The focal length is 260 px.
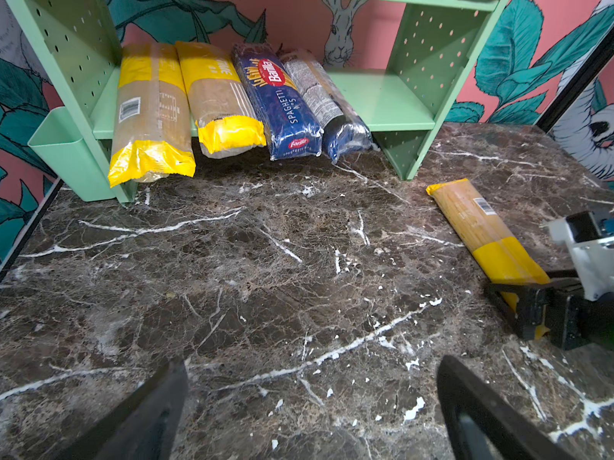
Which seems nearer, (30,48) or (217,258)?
(217,258)

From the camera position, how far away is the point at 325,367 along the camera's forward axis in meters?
0.301

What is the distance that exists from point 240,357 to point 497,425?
0.911 ft

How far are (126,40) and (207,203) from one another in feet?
1.184

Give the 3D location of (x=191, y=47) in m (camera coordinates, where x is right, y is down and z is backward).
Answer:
(-0.185, -0.275, -0.411)

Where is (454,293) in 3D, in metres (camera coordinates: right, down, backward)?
(0.215, 0.085, -0.376)

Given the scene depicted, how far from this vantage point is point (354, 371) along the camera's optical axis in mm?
301

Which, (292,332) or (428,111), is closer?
(292,332)

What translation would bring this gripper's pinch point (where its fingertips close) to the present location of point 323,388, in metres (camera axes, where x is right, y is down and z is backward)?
(0.017, 0.114, -0.193)

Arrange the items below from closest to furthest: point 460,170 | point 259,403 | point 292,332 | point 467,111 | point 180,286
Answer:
1. point 259,403
2. point 292,332
3. point 180,286
4. point 460,170
5. point 467,111

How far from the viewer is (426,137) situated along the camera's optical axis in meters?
0.433

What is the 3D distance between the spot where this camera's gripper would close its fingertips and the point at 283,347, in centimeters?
23.0

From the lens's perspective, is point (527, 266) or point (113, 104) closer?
point (113, 104)

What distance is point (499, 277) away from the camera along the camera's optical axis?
0.382m

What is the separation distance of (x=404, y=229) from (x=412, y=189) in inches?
4.23

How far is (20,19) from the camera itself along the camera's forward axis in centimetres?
22.4

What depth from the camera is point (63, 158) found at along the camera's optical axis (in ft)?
1.089

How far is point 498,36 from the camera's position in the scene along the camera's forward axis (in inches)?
23.31

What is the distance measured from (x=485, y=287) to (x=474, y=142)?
16.47 inches

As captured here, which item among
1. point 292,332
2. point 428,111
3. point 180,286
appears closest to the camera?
point 292,332

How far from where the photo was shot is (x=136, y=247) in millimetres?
367

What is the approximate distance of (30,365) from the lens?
0.274m

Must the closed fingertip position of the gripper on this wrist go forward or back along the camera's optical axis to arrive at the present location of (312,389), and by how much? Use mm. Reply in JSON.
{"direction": "forward", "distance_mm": 192}

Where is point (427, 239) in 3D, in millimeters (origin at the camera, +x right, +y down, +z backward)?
(201, 15, -430)

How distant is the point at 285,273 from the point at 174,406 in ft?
0.916

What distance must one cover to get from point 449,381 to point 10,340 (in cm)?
42.2

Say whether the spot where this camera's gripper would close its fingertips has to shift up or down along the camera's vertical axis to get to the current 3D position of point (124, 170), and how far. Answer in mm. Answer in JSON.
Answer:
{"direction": "up", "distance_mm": 104}
